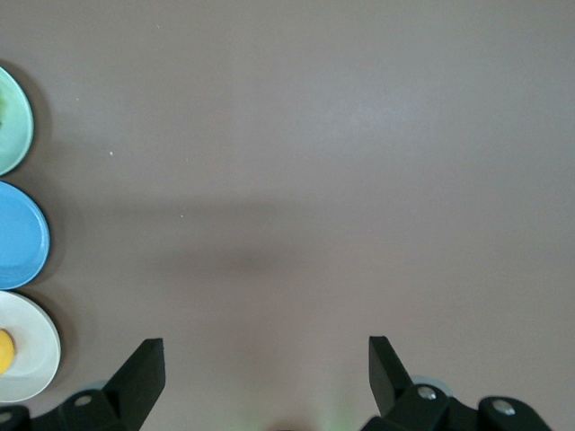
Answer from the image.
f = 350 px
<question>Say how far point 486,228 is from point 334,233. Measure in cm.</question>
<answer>25.6 cm.</answer>
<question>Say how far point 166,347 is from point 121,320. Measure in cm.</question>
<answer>9.8 cm.</answer>
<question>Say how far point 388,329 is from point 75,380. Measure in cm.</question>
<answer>60.6 cm.</answer>
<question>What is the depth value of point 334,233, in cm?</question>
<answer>59.6 cm.</answer>
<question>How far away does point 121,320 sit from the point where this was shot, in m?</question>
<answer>0.641 m.</answer>
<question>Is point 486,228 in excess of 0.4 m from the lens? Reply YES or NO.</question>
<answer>YES.</answer>
